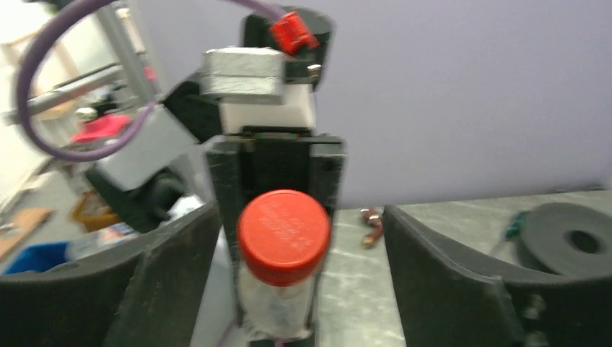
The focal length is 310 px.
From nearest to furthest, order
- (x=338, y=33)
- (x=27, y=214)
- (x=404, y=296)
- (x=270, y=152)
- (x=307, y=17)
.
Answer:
(x=404, y=296) < (x=270, y=152) < (x=307, y=17) < (x=338, y=33) < (x=27, y=214)

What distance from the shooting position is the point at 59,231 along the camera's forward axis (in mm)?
1995

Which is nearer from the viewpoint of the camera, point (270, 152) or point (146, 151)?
point (270, 152)

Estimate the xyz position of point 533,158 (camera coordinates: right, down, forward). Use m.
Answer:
(0.517, -0.031, 0.723)

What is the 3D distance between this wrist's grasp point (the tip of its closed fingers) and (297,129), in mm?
76

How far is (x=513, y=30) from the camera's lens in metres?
0.555

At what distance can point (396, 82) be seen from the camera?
61.5 cm

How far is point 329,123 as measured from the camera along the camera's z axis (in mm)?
666

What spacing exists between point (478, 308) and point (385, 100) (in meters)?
0.611

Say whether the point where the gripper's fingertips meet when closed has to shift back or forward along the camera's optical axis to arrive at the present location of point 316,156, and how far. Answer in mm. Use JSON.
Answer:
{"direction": "forward", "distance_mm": 46}

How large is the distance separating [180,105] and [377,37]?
1.324 ft

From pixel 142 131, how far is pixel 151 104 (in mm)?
36

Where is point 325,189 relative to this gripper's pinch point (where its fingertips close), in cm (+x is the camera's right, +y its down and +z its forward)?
(1.5, -0.7, 5.8)

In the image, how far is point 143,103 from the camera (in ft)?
1.990

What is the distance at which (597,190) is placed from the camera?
2.485 feet

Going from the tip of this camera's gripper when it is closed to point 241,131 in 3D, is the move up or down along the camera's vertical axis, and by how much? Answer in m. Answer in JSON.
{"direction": "up", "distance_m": 0.046}

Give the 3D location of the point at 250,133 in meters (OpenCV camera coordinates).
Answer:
(-0.041, -0.026, 0.211)

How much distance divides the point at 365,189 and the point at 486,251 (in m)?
0.294

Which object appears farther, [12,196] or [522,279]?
[12,196]

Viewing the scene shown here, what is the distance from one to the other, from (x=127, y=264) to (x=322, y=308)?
1.903ft

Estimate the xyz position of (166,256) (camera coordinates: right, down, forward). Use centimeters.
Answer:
(-4.5, 2.6, 9.7)

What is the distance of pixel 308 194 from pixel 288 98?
0.064 metres

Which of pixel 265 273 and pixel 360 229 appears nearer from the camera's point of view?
pixel 265 273

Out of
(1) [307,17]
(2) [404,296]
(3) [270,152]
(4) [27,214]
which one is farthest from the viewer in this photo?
(4) [27,214]

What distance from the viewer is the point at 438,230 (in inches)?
28.02

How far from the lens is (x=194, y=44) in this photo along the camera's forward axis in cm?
58.6

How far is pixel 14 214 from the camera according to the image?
2.161 meters
